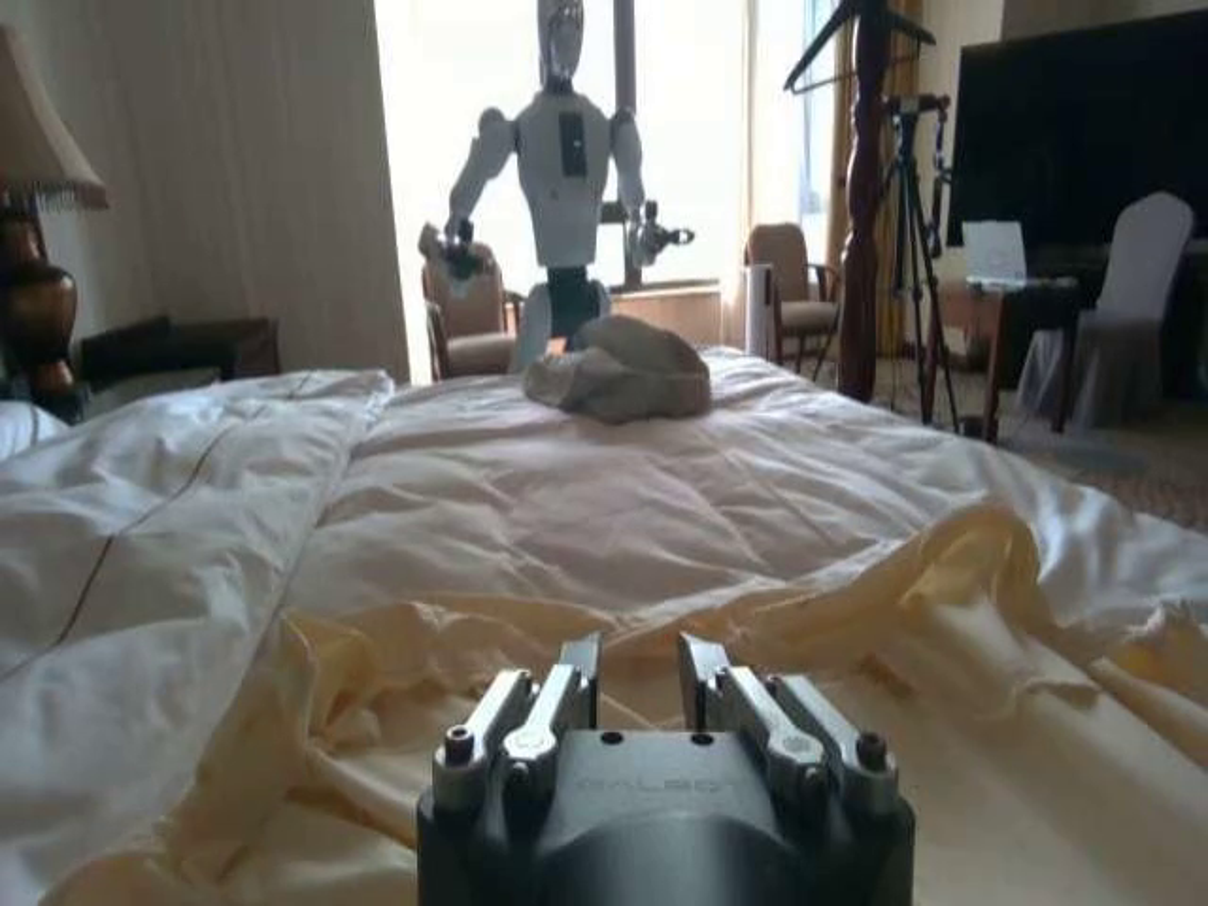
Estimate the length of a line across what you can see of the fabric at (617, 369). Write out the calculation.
True size ≈ 46.9 cm
Opposite edges: (527, 369), (708, 369)
Apparent size = 708 - 527 = 181 px
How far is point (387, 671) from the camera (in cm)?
50.6
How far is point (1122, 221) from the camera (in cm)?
355.1
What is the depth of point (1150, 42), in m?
3.434
